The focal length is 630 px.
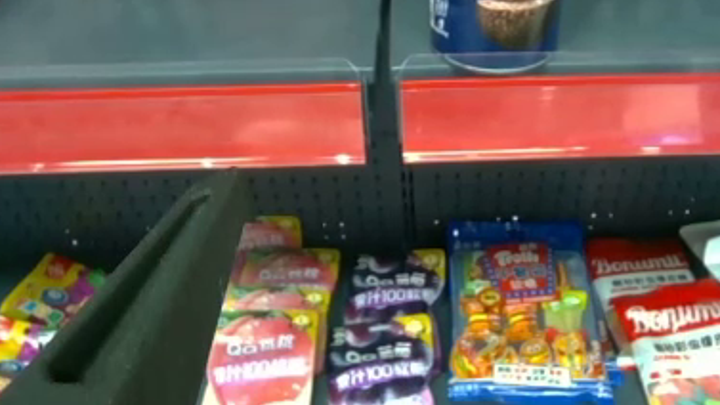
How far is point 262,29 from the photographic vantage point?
34.9 centimetres

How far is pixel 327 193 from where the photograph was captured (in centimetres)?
76.1

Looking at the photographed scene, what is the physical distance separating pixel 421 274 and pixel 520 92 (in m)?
0.44

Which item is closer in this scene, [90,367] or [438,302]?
[90,367]

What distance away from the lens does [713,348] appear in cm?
58.5

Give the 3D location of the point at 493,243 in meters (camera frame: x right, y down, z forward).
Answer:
(0.157, 0.048, 0.720)

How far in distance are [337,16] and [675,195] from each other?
0.56m

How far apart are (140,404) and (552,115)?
246 millimetres

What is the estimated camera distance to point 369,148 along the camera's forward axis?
31.1 cm

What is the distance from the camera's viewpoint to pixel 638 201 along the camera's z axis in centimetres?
73.7

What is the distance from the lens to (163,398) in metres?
0.10

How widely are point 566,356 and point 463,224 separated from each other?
0.21 m

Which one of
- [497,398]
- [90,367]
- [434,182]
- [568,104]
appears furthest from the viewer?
[434,182]

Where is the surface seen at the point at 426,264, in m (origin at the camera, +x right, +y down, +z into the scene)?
(0.079, 0.072, 0.722)

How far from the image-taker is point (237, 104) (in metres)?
0.31

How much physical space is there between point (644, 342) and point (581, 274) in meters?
0.10

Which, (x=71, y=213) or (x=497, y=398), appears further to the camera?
(x=71, y=213)

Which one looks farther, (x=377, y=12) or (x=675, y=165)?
(x=675, y=165)

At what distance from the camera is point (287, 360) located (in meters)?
0.64

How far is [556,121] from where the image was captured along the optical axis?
29.2cm

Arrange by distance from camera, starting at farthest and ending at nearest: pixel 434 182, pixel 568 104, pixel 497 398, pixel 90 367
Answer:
pixel 434 182
pixel 497 398
pixel 568 104
pixel 90 367

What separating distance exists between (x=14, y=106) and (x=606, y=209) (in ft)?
2.07

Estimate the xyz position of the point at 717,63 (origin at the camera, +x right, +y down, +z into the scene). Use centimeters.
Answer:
(17.0, -6.6, 28.0)
